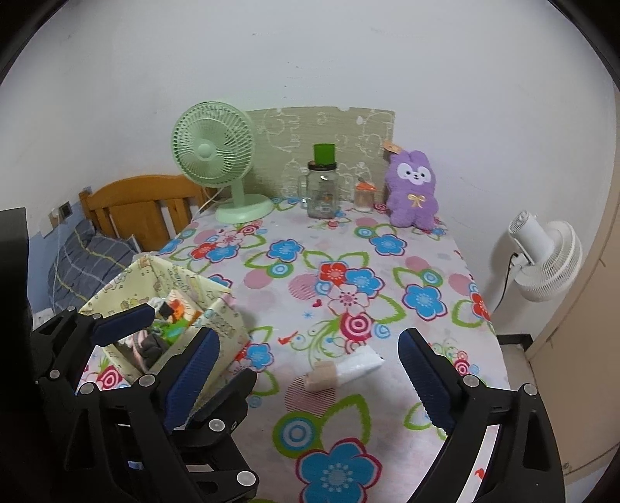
The range from the camera to the fabric bin at <217, 310> is 24 cm.
The distance between the camera and pixel <313, 372> comes out to 26 cm.
The table at <388, 445> is at a depth of 19 cm.
Along the camera's viewing axis, pixel <151, 340> is 21 cm out.
Measured from the camera, the beige roll at <321, 376> is 25 cm away.
